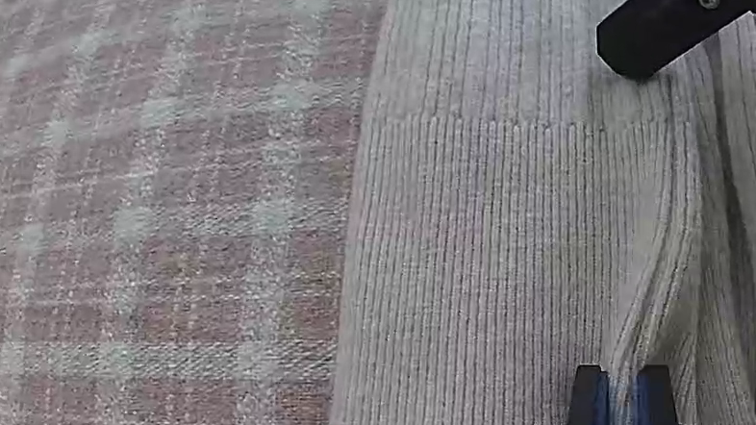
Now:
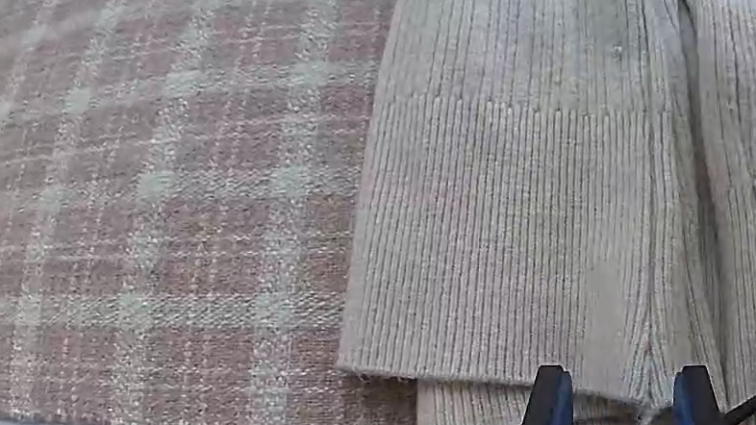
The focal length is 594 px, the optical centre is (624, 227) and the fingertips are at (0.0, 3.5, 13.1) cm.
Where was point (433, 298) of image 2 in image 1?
[437, 349]
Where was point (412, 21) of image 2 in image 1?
[403, 31]
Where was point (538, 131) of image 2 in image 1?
[549, 150]
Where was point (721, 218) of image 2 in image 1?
[754, 244]
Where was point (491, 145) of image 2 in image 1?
[497, 169]
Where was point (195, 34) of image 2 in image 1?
[174, 57]
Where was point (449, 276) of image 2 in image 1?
[455, 323]
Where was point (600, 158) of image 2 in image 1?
[620, 178]
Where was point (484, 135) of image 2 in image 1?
[488, 158]
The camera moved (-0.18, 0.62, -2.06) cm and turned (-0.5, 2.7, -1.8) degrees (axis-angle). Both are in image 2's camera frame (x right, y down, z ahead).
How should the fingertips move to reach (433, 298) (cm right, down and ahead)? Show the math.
In image 1: (437, 349)
Lens distortion: small
Without the rotation = (437, 349) rotated by (0.5, -2.7, 1.8) degrees = (402, 339)
Shift in y = 339 - 298 = 41 px
Pixels from centre = 339 - 227 = 112 px
Depth = (focal length * move down - pixels from centre * move ahead) / shift = (594 * 0.62 - 112 * (-2.06)) / 41 = (368.28 - (-230.72)) / 41 = 599 / 41 = 14.6 cm
Right of the camera: about -4.9 cm
Down from the camera: about 1.8 cm
Offset = (right, down, depth) - fingertips = (-4.9, 1.8, 14.6) - (0.0, 3.5, 13.1) = (-4.9, -1.7, 1.5) cm
Between the fingers? no
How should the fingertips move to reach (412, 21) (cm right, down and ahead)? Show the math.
In image 1: (403, 31)
Lens distortion: noticeable, but triangulation still works here
Without the rotation = (403, 31) rotated by (0.5, -2.7, 1.8) degrees = (376, 14)
Shift in x = 376 - 412 = -36 px
Pixels from centre = 376 - 624 = -248 px
Depth = (focal length * move right - pixels from centre * move ahead) / shift = (594 * (-0.18) - (-248) * (-2.06)) / (-36) = (-106.92 - 510.88) / (-36) = -617.8 / (-36) = 17.2 cm
Right of the camera: about -6.7 cm
Down from the camera: about -6.5 cm
Offset = (right, down, depth) - fingertips = (-6.7, -6.5, 17.2) - (0.0, 3.5, 13.1) = (-6.7, -10.0, 4.1) cm
Between the fingers? no
